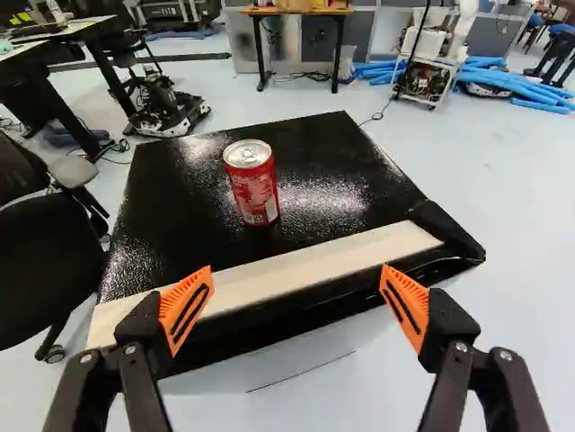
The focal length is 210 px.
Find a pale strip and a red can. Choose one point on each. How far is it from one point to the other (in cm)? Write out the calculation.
Pale strip: at (244, 285), depth ≈ 24.9 cm
Red can: at (248, 157), depth ≈ 24.0 cm
Gap across the image ≈ 14.6 cm
Depth gap = 24.9 - 24.0 = 0.9 cm
Total distance = √(gap across the image² + depth gap²) = √(14.6² + 0.9²) = 14.6 cm
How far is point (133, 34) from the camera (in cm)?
203.0
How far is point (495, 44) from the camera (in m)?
2.495
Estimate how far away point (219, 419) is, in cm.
75.9
